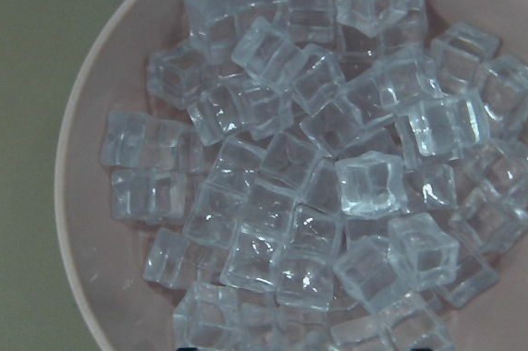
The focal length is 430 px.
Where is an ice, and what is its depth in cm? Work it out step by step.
Location: (423, 253)
Edge pixels: (417, 215), (430, 286)
Span in the image = sqrt((430 - 417)^2 + (286 - 215)^2) = 72 px
Physical span ≈ 3.1 cm
Depth = focal length * physical span / span in the image = 430 * 3.1 / 72 = 18.5 cm
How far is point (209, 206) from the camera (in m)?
0.202
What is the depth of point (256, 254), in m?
0.201
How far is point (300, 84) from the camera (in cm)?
20.1
